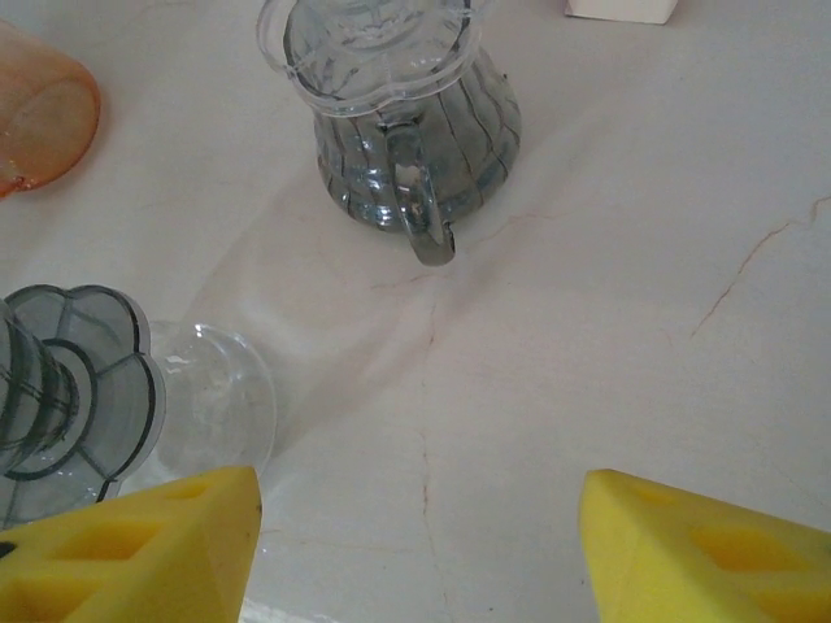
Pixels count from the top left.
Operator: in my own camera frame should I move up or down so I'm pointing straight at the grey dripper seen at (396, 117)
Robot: Up
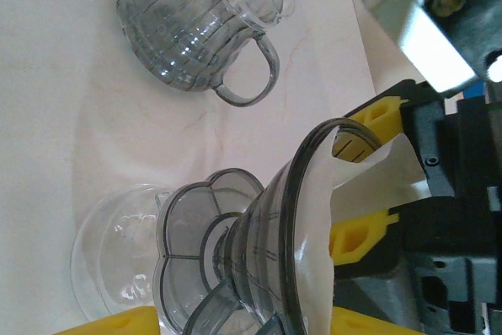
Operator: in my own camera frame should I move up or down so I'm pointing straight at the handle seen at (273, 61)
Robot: Up
